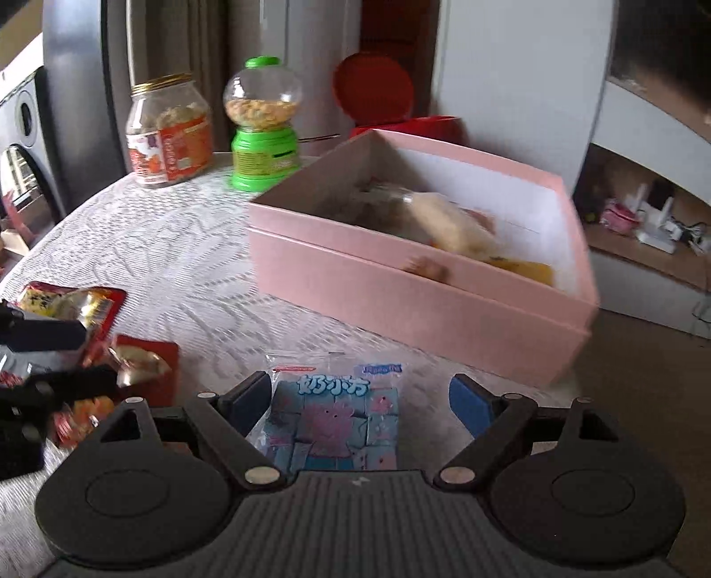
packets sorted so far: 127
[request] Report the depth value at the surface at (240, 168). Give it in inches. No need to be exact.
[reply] 13 inches
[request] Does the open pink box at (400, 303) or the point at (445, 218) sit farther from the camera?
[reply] the point at (445, 218)
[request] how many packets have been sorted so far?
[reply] 127 packets have been sorted so far.
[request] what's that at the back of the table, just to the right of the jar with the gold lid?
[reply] a small green dispenser with a clear globe
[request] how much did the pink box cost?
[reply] i can't tell what the pink box cost from a photo.
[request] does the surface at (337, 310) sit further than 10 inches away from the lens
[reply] no
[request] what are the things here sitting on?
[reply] a table with a white patterned cloth
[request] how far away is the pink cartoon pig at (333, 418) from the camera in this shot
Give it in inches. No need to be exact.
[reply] 5 inches
